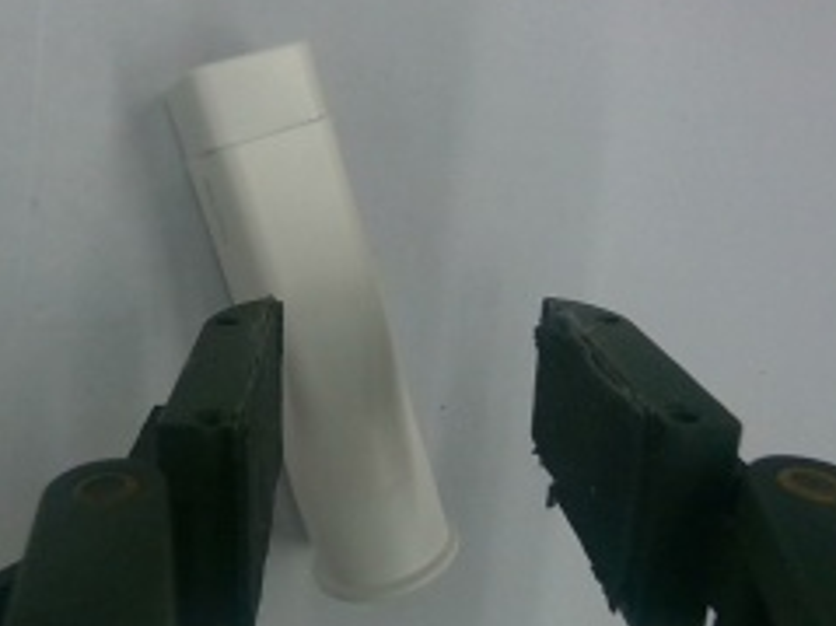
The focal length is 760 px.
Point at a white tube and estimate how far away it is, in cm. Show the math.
Location: (246, 110)
Endpoints: (233, 61), (396, 593)
Apparent size = √((396 − 233)² + (593 − 61)²) = 556 px
Physical size ≈ 8.6 cm
Distance from the camera = focal length × physical size ÷ apparent size = 760 × 8.6 ÷ 556 = 11.8 cm
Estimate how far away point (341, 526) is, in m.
0.121
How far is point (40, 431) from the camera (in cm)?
12.2
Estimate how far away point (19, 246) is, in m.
0.117
